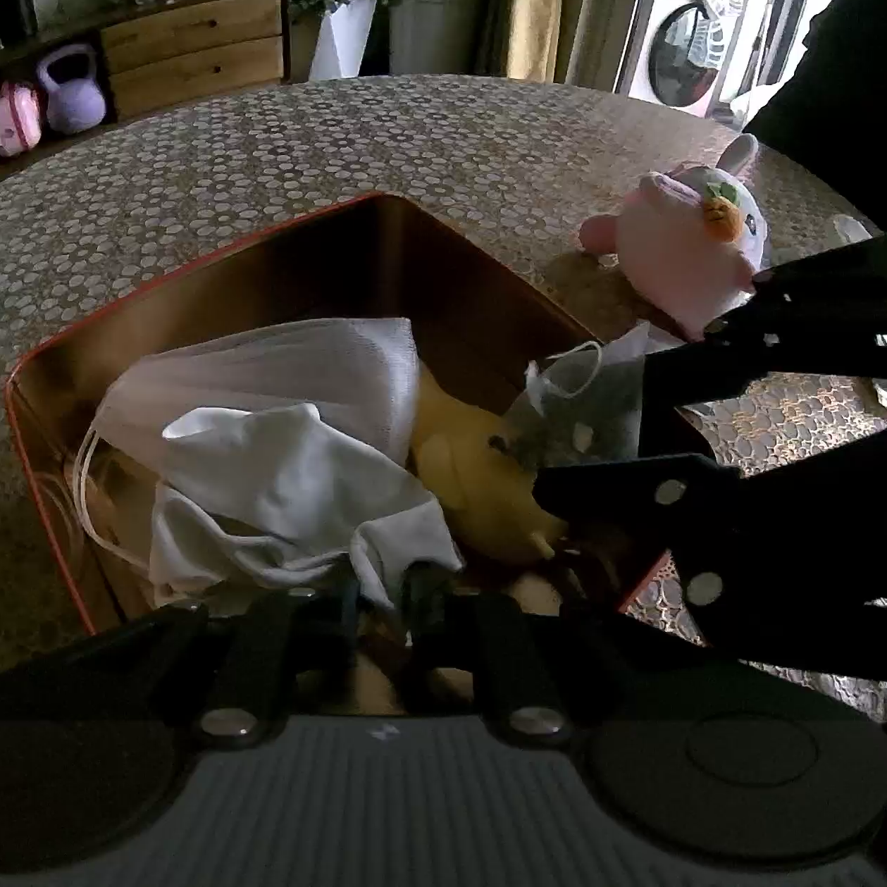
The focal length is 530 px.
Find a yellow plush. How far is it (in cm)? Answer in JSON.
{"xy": [484, 491], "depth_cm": 16.0}
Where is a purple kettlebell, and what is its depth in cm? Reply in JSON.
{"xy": [77, 106], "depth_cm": 99.7}
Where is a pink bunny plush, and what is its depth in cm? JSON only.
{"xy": [687, 236], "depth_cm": 21.6}
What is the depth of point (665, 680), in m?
0.063
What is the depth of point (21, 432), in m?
0.145
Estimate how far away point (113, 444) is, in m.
0.185
